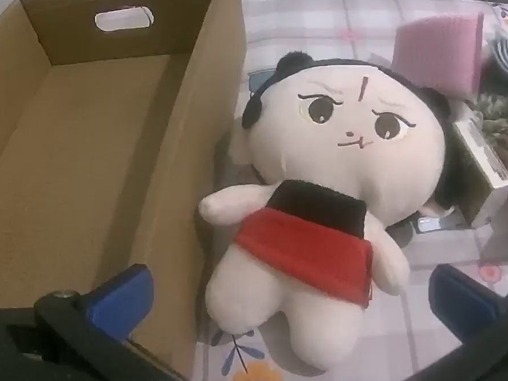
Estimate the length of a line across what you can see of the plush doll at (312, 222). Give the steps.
Real size ≈ 19.5 cm
Edges: (273, 315), (378, 67)
Size in pixels = √((378 − 273)² + (315 − 67)²) = 269 px
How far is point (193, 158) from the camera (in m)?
0.291
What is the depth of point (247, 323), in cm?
27.5
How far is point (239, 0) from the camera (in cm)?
44.0
